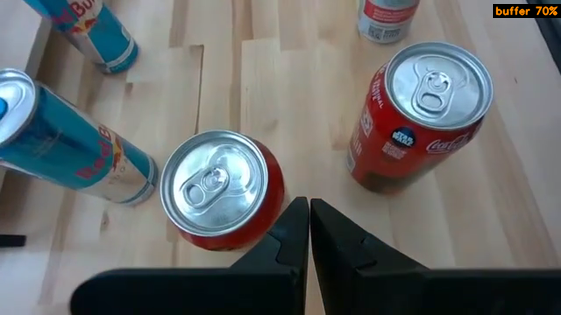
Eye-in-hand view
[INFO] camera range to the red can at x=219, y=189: 14 cm
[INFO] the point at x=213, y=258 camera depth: 24 cm
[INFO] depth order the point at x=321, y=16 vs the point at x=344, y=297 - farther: The point at x=321, y=16
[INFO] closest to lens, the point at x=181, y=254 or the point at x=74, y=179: The point at x=74, y=179
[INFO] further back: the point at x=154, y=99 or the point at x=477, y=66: The point at x=154, y=99
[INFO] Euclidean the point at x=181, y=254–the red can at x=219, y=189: 14 cm
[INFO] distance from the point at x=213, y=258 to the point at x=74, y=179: 12 cm
